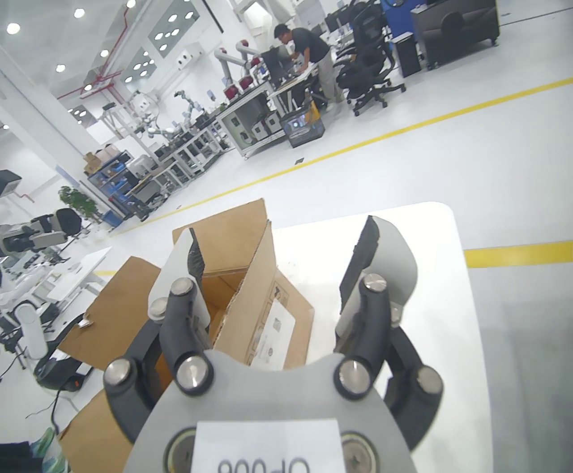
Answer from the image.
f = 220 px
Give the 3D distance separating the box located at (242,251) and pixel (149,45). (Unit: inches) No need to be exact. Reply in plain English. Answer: A string stretched from the box located at (242,251) to pixel (149,45) would measure 276 in.
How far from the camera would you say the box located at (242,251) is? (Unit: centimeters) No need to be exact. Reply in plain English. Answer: The box located at (242,251) lies at roughly 40 cm from the camera.
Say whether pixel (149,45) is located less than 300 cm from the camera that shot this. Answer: No.
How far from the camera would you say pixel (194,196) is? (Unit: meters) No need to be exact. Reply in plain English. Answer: From where the picture was taken, pixel (194,196) is about 3.82 m away.
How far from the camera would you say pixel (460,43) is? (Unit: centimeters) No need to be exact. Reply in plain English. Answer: From where the picture was taken, pixel (460,43) is about 221 cm away.
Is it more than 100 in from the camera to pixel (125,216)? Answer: Yes.
